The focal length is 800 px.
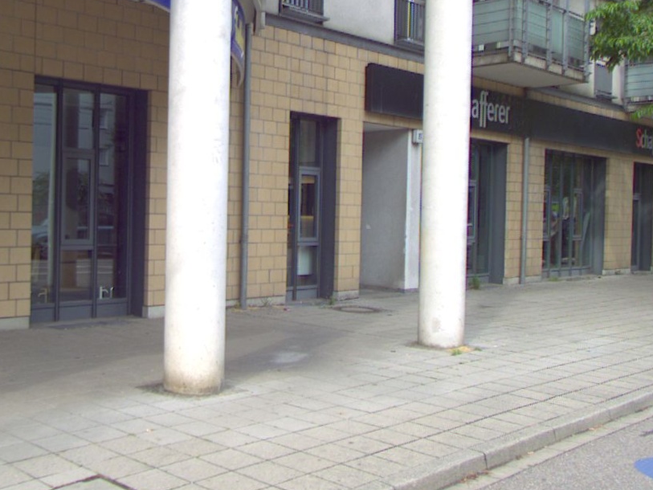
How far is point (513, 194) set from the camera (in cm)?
1883

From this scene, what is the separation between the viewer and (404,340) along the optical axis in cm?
957

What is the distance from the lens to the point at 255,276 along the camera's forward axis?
12.1 meters

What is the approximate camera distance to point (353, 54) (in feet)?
45.2

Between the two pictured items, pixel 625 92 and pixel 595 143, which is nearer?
pixel 595 143

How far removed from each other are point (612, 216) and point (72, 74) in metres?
16.6

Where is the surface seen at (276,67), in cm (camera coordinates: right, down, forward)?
(-78, -262, 1229)

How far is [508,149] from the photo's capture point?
18.4 m

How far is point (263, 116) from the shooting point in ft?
39.7

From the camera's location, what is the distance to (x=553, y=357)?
890cm

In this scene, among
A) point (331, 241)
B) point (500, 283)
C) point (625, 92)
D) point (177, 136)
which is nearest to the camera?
point (177, 136)

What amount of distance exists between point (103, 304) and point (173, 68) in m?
4.98

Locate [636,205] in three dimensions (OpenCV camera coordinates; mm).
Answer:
(9023, -1163, 26093)

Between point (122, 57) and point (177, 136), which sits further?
point (122, 57)

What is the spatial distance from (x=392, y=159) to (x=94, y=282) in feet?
23.5

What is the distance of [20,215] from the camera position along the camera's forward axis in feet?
29.3

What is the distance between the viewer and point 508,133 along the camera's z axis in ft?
59.0

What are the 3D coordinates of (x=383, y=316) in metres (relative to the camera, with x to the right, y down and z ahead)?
(0.75, 0.97, 11.71)

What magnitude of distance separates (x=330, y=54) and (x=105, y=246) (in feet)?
15.8

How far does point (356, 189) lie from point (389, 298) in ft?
6.15

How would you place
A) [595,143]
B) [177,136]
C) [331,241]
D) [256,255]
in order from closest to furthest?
[177,136]
[256,255]
[331,241]
[595,143]

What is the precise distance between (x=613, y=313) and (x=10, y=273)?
9.32 meters

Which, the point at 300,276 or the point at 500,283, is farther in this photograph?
the point at 500,283
